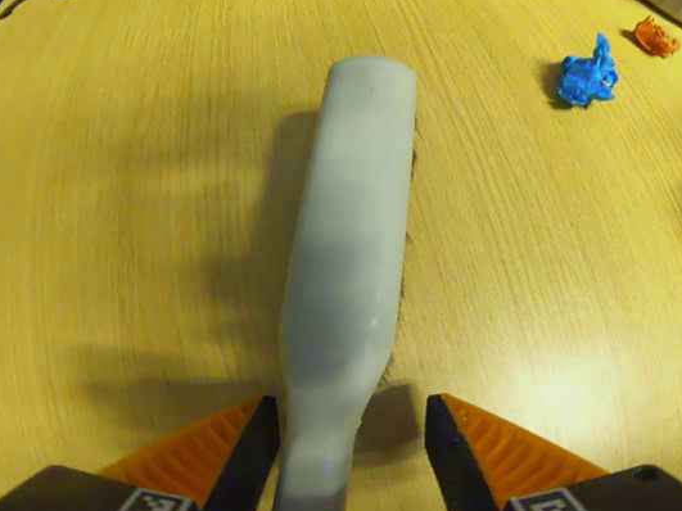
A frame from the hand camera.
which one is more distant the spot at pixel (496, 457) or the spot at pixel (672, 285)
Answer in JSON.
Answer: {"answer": "spot at pixel (672, 285)"}
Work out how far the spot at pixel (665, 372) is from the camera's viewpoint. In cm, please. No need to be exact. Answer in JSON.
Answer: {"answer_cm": 15}
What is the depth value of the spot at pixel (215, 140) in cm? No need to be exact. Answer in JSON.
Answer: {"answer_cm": 18}
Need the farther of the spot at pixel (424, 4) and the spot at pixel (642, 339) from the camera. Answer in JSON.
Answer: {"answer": "spot at pixel (424, 4)"}
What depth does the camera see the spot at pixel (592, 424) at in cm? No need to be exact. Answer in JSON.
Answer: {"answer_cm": 14}
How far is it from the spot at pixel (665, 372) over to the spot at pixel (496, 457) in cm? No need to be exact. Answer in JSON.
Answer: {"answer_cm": 13}
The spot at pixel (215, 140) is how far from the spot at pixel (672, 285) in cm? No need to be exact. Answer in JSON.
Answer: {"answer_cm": 25}
